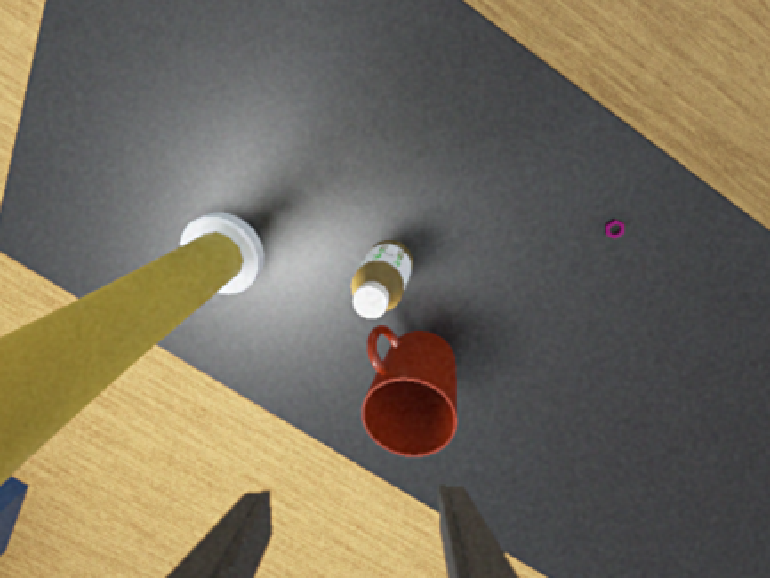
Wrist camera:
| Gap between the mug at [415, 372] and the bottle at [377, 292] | 30 mm |
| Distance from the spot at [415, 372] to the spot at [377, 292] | 93 mm |
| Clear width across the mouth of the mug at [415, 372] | 91 mm |
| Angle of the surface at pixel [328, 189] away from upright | 90° |
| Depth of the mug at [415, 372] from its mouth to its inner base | 106 mm |
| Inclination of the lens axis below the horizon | 65° |
